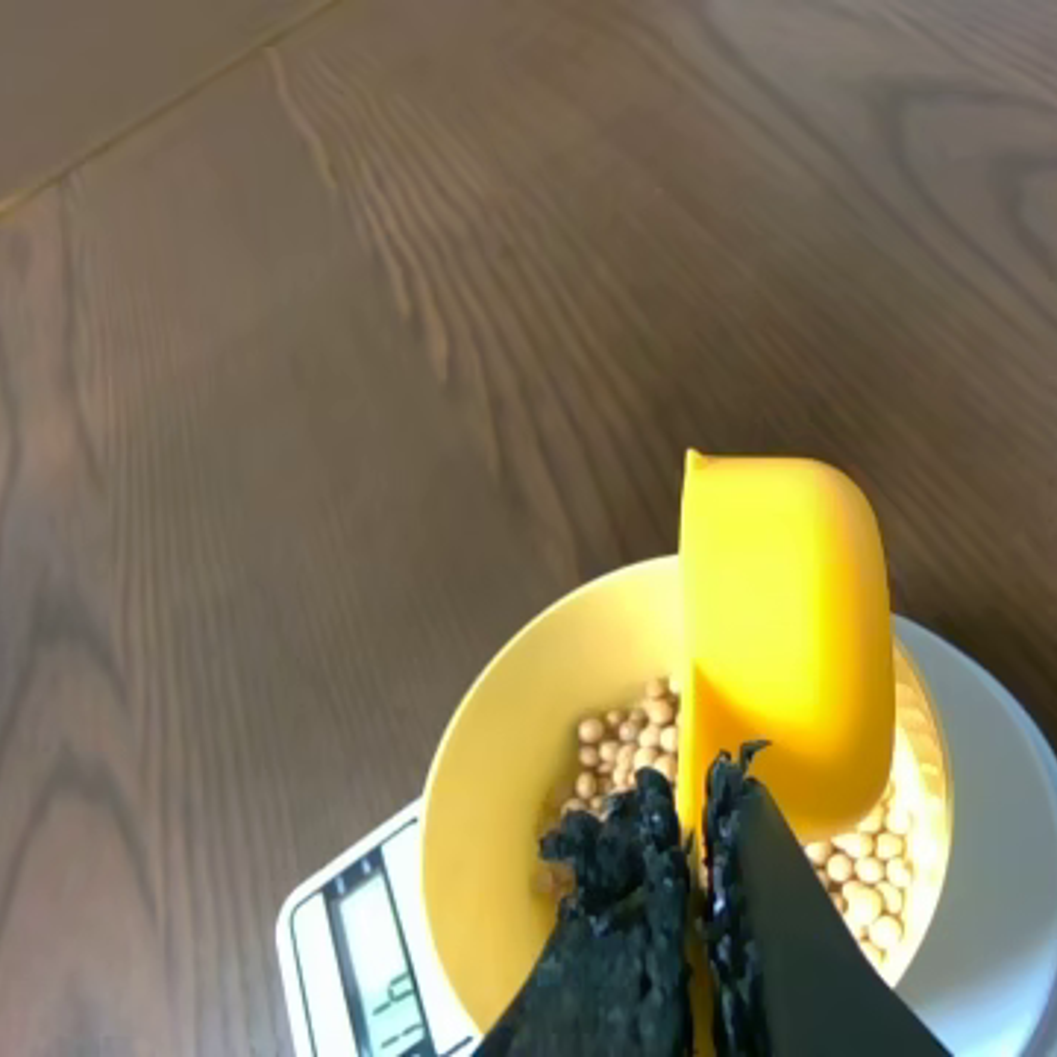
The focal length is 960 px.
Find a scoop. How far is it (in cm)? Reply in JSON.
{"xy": [779, 538], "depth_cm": 13.6}
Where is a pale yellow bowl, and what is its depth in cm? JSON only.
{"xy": [603, 641], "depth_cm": 24.7}
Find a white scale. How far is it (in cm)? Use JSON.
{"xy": [996, 988], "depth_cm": 19.9}
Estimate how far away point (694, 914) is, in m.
0.074
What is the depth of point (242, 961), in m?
0.309
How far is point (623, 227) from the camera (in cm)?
46.5
